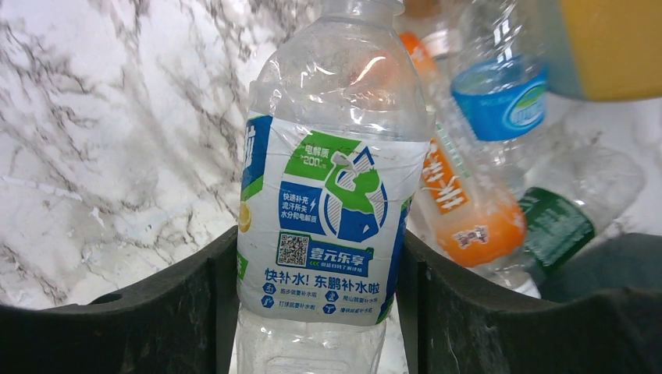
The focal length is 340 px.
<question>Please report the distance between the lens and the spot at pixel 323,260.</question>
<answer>About 10.7 centimeters.</answer>
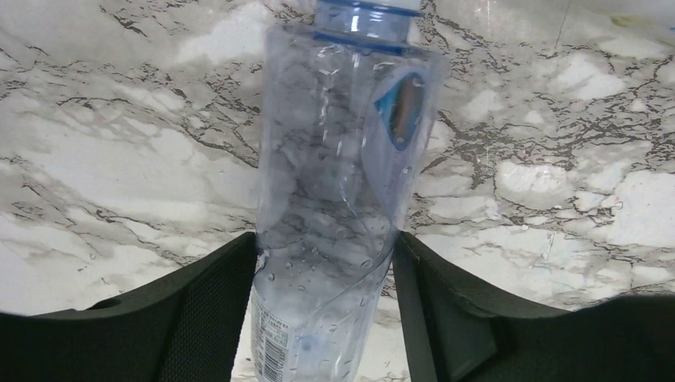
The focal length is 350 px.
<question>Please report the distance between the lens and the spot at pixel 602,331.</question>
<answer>About 3.7 centimeters.</answer>
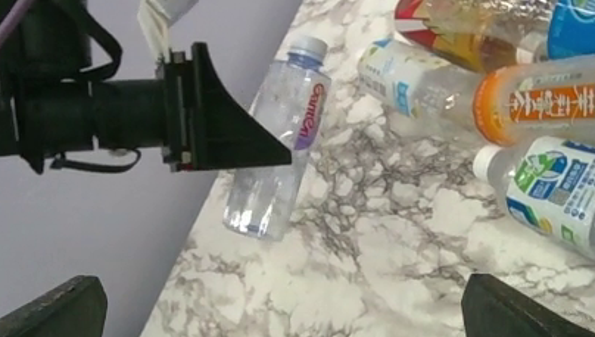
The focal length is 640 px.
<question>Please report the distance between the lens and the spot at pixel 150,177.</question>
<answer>About 92.3 centimeters.</answer>
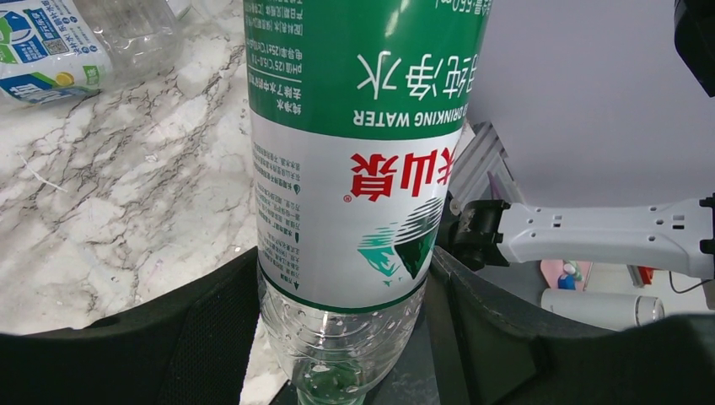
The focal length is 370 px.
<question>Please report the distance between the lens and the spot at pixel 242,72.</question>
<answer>About 41.7 centimeters.</answer>
